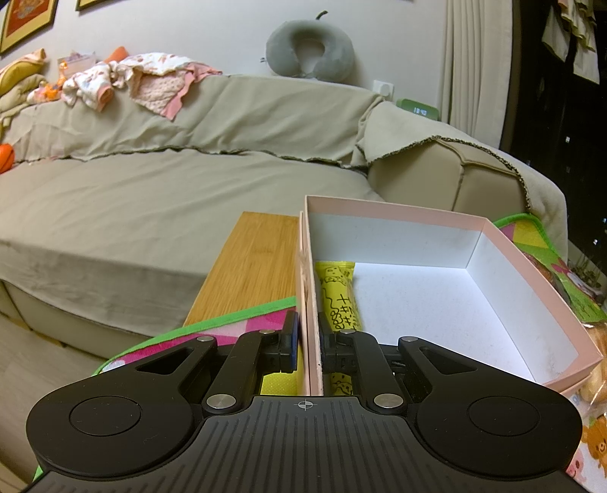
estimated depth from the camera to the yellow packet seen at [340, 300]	7.9 in
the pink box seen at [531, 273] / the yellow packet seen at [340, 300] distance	6.4 in
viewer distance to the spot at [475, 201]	13.9 in
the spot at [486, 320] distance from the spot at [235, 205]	18.1 in
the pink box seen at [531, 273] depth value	6.9 in
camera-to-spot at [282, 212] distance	20.9 in
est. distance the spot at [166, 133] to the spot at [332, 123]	22.6 in
